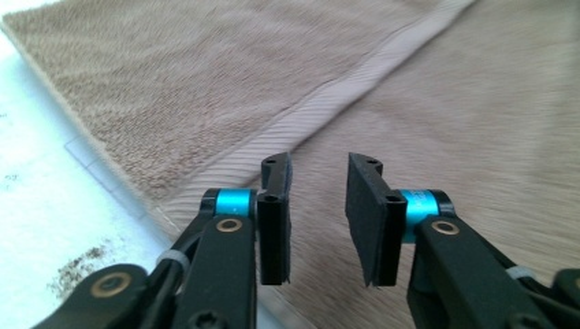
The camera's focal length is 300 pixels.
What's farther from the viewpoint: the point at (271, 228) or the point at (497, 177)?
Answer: the point at (497, 177)
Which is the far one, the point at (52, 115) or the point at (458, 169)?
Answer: the point at (52, 115)
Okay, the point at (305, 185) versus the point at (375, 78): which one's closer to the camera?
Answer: the point at (305, 185)
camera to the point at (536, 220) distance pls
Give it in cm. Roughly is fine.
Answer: about 13 centimetres
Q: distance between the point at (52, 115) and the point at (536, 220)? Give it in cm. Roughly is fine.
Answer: about 26 centimetres
